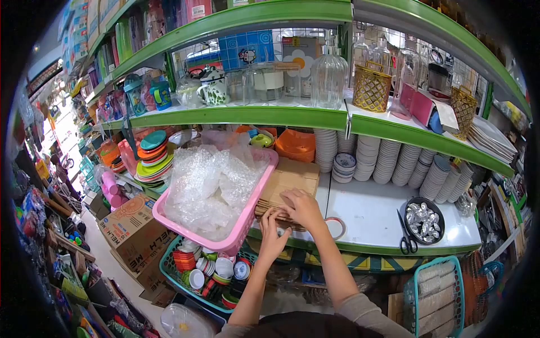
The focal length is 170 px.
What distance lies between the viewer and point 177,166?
1.715ft

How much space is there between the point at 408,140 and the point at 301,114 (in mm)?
282

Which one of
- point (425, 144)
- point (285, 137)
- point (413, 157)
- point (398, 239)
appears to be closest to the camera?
point (425, 144)

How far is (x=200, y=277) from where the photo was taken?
608mm

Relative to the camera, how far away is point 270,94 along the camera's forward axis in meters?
0.43

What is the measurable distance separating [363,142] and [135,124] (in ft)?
2.99

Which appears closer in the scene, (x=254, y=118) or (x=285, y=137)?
(x=254, y=118)

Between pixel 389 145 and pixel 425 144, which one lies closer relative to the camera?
pixel 425 144

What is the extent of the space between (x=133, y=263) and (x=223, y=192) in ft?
1.87

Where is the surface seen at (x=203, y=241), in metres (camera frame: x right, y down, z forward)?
(-0.167, 0.177, 0.359)

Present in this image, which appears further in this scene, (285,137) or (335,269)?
(285,137)

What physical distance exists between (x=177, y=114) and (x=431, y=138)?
2.368ft

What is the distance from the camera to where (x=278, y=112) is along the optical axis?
0.38 meters

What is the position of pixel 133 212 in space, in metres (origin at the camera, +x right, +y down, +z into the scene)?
(-0.668, 0.212, 0.596)

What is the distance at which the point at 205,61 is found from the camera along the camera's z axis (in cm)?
67.5

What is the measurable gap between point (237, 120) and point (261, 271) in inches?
14.65

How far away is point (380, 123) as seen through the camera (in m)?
0.32

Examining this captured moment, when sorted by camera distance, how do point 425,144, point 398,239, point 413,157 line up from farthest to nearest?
1. point 413,157
2. point 398,239
3. point 425,144

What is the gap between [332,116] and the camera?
33.6 cm

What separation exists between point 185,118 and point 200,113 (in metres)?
0.06

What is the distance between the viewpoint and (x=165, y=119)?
0.47m

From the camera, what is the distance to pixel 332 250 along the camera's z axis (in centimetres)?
37.4

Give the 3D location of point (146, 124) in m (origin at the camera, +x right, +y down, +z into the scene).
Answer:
(-0.469, -0.160, 0.494)
